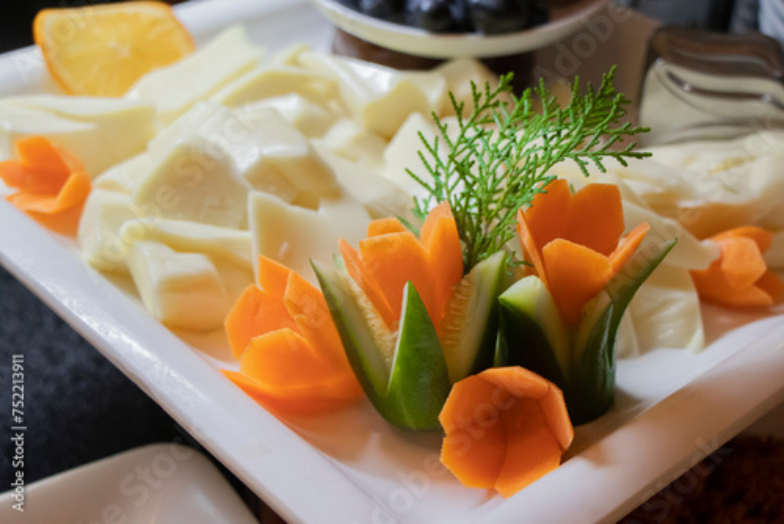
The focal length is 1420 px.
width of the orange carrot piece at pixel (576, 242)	3.5 cm
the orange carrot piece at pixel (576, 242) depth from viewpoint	42.0 cm
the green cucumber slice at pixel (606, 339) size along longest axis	5.5 cm
